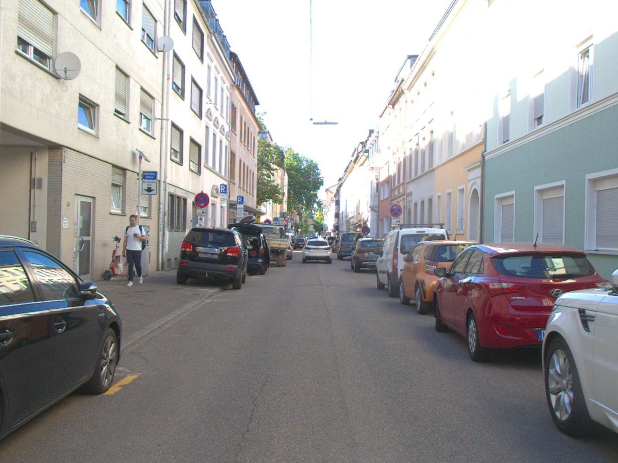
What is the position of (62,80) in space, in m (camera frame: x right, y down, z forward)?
(-5.67, -3.31, 14.96)

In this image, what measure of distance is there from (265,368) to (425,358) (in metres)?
2.13

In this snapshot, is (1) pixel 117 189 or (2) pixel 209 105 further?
(2) pixel 209 105

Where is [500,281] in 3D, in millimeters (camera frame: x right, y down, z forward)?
(2339, 578, 7796)

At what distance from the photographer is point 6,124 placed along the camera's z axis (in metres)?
12.3

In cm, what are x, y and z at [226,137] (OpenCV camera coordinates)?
(-542, -590, 4260)

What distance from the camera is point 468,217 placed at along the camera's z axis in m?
25.0

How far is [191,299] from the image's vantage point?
602 inches

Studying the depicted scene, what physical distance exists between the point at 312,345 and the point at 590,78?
10.0 meters

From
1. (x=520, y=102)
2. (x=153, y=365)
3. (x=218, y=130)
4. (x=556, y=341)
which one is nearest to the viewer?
(x=556, y=341)

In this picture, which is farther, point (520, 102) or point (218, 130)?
point (218, 130)

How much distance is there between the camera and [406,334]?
10358 millimetres

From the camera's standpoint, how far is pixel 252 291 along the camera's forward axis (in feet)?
58.6

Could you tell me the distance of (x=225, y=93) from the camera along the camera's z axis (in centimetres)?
4189

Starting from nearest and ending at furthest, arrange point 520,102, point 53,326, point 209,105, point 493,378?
point 53,326, point 493,378, point 520,102, point 209,105

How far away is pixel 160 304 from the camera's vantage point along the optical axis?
13.8 m

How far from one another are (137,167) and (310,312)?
431 inches

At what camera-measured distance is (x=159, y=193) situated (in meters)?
21.1

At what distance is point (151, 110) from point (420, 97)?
1935 cm

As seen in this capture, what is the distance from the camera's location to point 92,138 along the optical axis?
55.8ft

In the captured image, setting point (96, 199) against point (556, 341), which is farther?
point (96, 199)

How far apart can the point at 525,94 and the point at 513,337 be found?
12.9 m

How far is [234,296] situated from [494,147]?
35.4 ft
